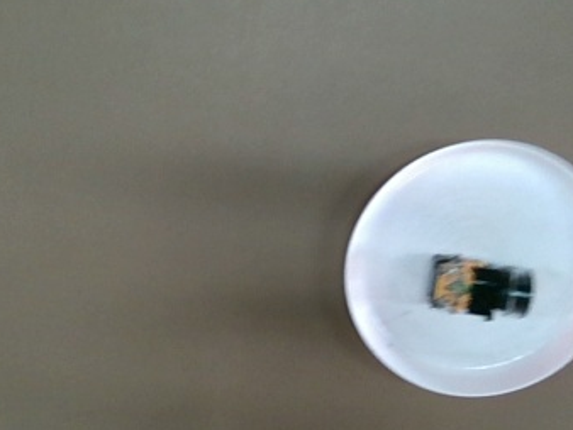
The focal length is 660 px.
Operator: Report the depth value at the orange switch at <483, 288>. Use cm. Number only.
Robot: 43.7
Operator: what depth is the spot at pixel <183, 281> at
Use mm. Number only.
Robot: 484
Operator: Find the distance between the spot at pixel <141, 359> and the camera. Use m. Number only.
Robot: 0.499
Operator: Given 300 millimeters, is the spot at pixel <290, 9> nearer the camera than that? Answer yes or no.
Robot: No.
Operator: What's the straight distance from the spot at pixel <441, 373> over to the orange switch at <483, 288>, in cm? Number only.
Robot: 8.0
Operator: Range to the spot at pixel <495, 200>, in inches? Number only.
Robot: 17.8
